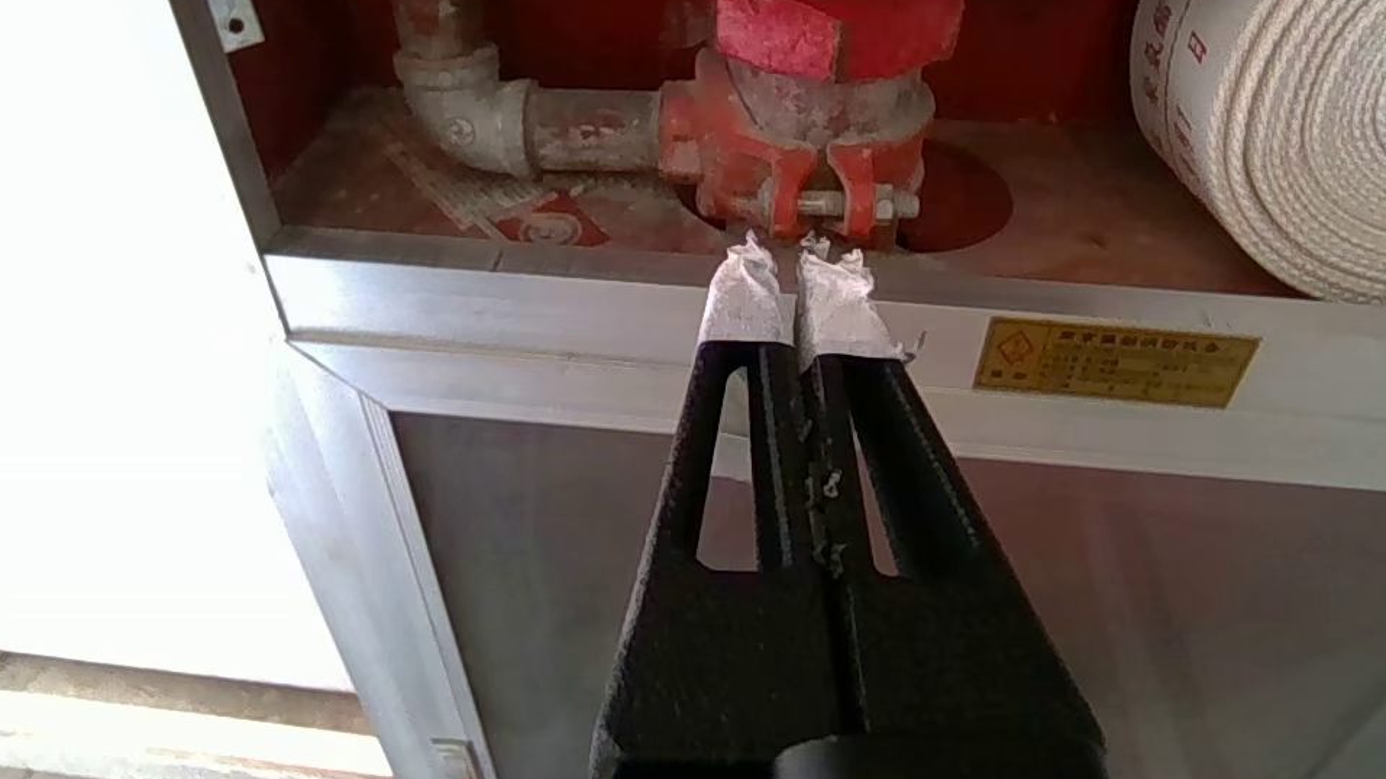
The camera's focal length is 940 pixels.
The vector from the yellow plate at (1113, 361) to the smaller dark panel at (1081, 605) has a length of 15.3 cm.
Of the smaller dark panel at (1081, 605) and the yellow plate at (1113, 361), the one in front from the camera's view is the yellow plate.
